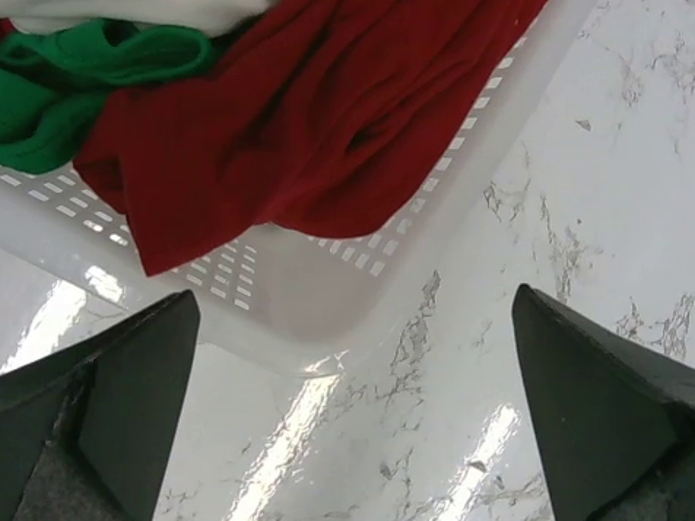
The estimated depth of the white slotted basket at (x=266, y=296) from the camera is 0.239 m.
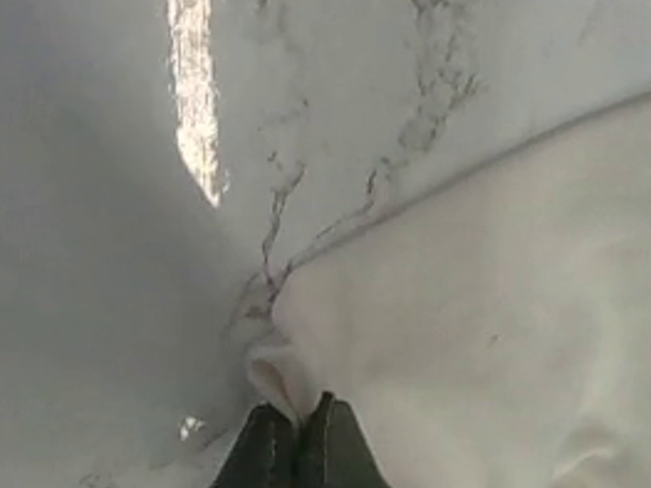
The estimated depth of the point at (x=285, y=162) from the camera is 0.132 m.
